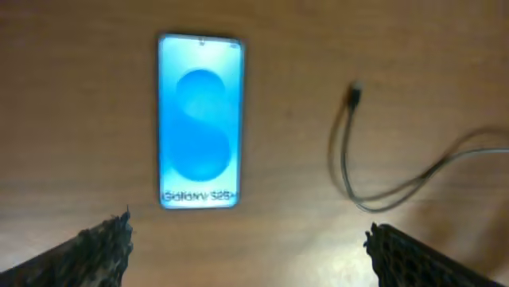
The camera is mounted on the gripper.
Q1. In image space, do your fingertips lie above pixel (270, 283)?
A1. yes

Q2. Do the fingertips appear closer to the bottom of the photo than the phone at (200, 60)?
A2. yes

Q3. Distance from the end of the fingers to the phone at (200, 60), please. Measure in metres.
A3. 0.183

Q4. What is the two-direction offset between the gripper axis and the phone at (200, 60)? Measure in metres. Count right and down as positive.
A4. (-0.049, -0.037)

